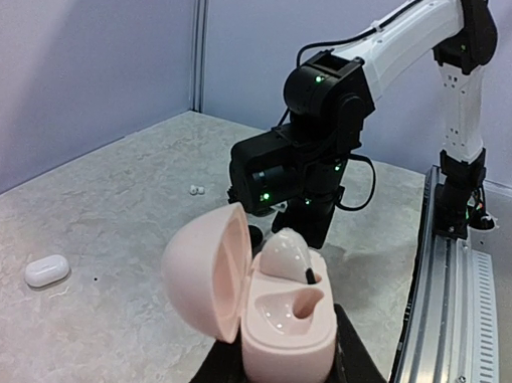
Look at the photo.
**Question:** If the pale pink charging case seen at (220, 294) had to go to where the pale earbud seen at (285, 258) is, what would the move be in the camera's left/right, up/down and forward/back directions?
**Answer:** 1.4 cm to the right / 0.3 cm up / 1.6 cm forward

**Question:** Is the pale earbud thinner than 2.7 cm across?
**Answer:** yes

